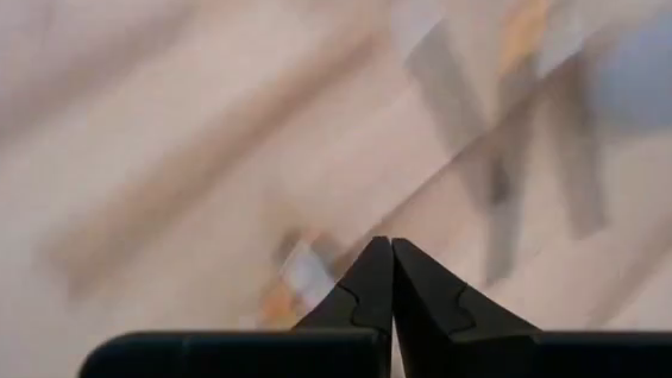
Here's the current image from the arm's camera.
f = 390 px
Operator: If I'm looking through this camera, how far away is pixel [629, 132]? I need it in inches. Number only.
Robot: 9.2
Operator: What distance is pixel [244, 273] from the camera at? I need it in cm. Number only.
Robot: 18.7
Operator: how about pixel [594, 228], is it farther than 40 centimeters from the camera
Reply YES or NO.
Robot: NO
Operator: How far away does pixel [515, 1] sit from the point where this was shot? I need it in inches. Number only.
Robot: 8.9
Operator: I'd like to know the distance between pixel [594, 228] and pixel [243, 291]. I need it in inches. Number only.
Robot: 8.1
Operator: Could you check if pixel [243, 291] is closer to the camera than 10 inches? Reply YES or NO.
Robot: YES
